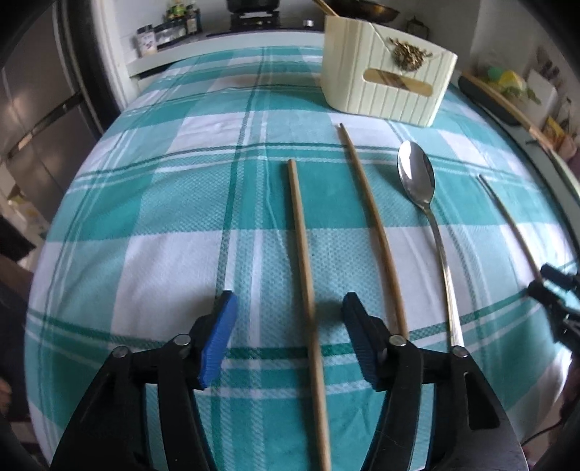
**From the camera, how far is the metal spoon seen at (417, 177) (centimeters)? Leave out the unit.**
16

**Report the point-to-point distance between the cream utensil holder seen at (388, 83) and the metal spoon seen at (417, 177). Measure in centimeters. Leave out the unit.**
13

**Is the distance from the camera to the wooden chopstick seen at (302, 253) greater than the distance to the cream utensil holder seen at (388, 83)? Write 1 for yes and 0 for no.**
0

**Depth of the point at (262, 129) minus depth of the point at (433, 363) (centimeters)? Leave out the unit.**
15

